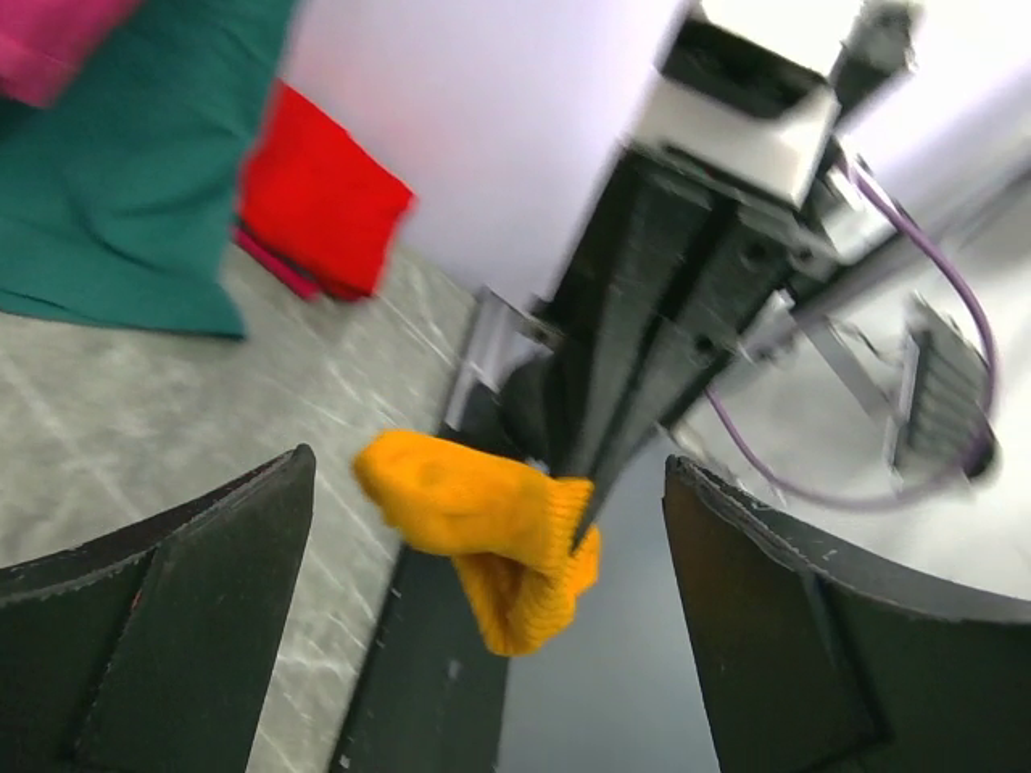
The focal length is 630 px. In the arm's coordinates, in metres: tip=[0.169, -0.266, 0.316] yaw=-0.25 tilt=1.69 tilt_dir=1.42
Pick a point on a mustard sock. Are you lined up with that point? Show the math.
Mustard sock: pixel (477, 508)
Spot straight below the gripper: (454, 494)
Error right in the picture ~ 0.007 m
Error up in the picture ~ -0.002 m
Picture right, in the arm's axes = (cos(yaw), sin(yaw)) = (cos(-0.25), sin(-0.25)) = (0.969, -0.247)
Picture up, in the arm's axes = (-sin(yaw), cos(yaw)) = (0.247, 0.969)
Move = error right * picture right + error up * picture up = 0.007 * (0.969, -0.247) + (-0.002) * (0.247, 0.969) = (0.006, -0.004) m
New position = tip + move = (0.169, -0.266) + (0.006, -0.004) = (0.175, -0.270) m
Distance to move = sqrt(0.006**2 + (-0.004)**2) = 0.007 m
Lined up (within 0.02 m)? 0.007 < 0.02, so yes
